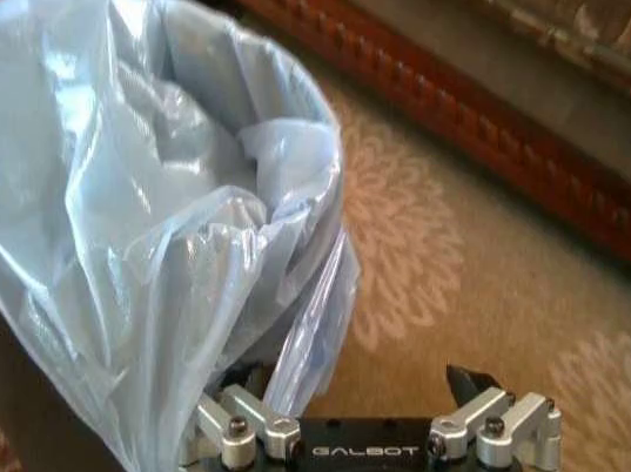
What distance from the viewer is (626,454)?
1.604 ft

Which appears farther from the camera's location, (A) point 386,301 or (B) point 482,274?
(B) point 482,274

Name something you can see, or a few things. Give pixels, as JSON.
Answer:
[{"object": "bag", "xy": [129, 184]}]

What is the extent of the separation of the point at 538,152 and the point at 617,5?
0.663ft

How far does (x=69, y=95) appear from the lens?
0.221 meters

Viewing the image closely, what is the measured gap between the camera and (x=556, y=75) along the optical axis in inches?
21.96

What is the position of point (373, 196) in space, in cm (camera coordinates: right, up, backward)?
(10.1, 5.1, -66.4)

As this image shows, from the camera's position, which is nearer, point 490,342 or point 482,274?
point 490,342

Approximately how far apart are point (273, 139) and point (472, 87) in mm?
483

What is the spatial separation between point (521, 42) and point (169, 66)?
52.1cm

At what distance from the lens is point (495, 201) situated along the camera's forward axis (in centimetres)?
74.6

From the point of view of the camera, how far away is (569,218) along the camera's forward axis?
0.614 metres

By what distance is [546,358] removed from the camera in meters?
0.550

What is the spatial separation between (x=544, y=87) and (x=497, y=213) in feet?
0.676

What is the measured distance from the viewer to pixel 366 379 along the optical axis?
1.530 feet

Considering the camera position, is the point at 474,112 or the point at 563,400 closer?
the point at 563,400

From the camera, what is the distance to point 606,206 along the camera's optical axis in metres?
0.582

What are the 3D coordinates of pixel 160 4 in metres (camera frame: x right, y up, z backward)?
(-0.104, 0.117, -0.264)
